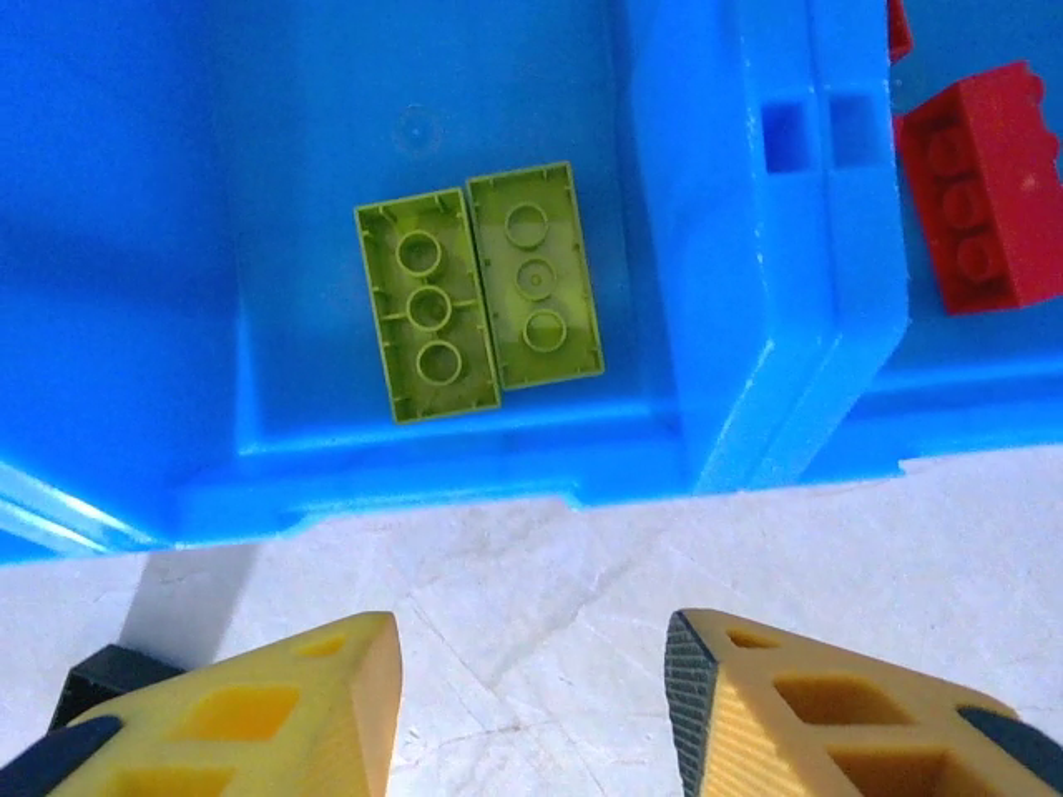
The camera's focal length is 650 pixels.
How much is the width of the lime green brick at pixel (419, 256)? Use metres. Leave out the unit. 0.032
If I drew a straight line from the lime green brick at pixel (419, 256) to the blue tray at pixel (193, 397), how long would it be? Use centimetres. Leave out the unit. 7.6
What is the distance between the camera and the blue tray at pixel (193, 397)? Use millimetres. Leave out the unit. 182
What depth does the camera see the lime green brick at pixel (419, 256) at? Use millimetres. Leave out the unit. 194
